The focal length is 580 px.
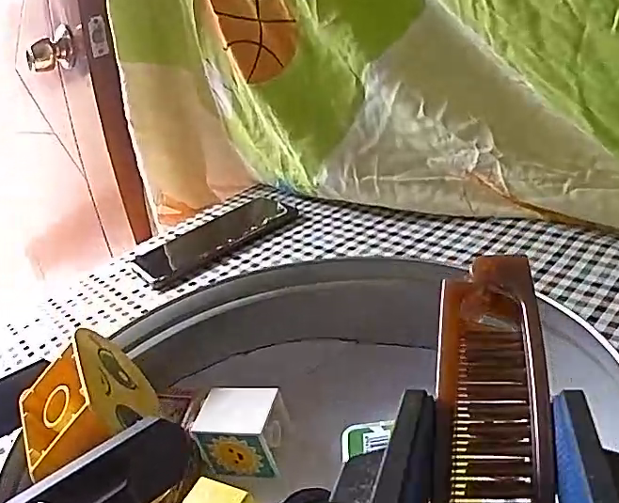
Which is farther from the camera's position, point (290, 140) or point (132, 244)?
point (132, 244)

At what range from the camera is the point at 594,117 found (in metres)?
0.354

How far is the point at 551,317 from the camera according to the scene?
0.243 metres

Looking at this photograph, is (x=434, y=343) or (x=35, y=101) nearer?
(x=434, y=343)

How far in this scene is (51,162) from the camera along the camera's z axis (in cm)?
94.0

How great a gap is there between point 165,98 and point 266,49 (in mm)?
207

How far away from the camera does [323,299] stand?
1.059ft

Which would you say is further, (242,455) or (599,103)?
(599,103)

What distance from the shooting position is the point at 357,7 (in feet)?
1.478

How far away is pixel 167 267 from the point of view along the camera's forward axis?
0.508 metres

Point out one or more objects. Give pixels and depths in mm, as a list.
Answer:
- white sunflower block (236, 434): 257 mm
- brown comb (493, 458): 103 mm

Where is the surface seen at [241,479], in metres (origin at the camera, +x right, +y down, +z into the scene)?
(-0.039, 0.110, 0.272)

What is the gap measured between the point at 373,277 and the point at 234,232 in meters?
0.265

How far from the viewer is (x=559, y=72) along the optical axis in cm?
35.5

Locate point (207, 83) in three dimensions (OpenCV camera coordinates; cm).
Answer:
(-12.2, -18.4, 62.6)

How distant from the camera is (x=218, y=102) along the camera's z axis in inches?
24.50

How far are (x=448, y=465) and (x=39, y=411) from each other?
128mm

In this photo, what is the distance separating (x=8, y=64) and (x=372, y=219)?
0.811 metres
